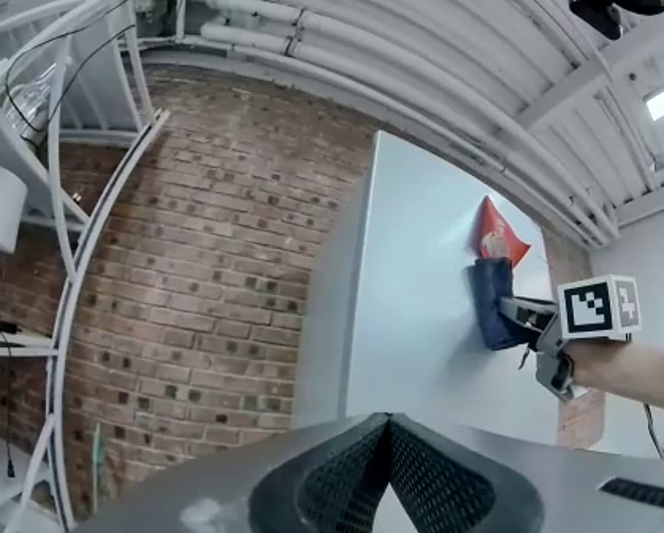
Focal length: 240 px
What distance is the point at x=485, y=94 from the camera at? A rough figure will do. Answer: approx. 130 cm
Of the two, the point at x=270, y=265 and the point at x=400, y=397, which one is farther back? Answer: the point at x=270, y=265
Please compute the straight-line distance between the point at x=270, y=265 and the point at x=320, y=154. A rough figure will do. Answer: approx. 62 cm
